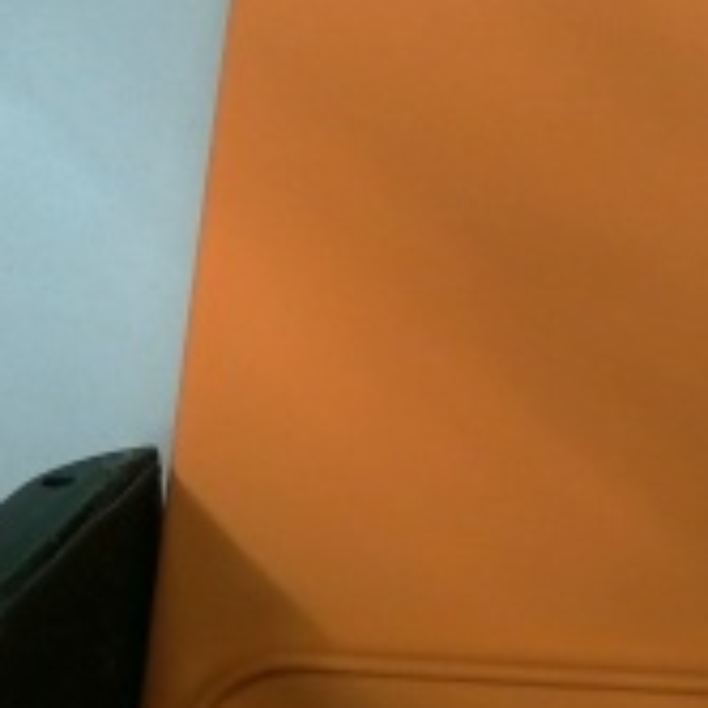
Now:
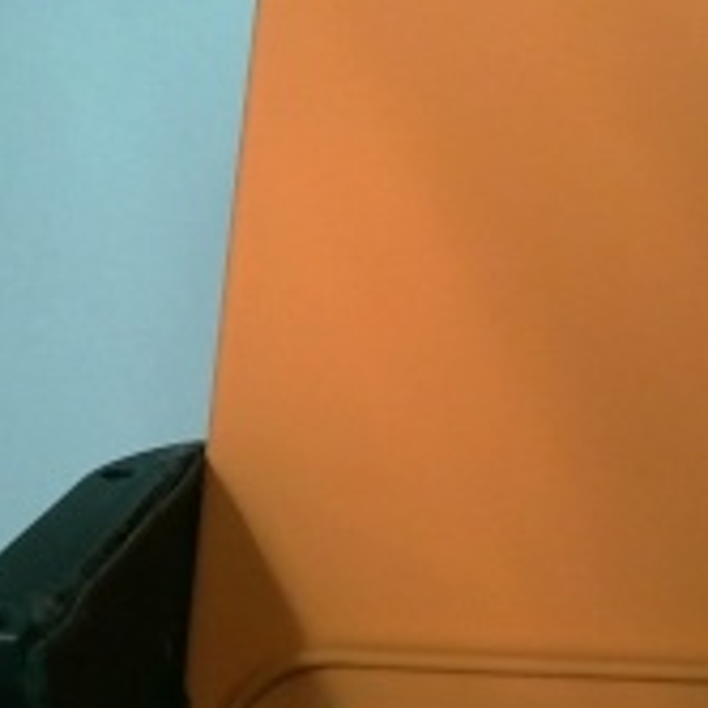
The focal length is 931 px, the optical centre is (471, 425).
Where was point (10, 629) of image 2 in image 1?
on the gripper
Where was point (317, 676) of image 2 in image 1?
moved
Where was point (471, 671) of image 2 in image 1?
moved
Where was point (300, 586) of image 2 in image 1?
moved
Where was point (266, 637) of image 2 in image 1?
moved
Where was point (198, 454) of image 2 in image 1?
on the gripper
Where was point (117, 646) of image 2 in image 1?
on the gripper
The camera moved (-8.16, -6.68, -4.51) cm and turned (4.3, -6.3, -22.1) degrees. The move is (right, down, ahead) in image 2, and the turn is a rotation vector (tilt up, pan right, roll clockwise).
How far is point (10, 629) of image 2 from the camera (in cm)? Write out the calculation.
Same point in image 1: it moves with the camera, so can't triangulate
Estimated depth ≈ 5.8 cm
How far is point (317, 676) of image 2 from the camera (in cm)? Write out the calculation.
Same point in image 1: it moved, so can't triangulate
Estimated depth ≈ 7.9 cm
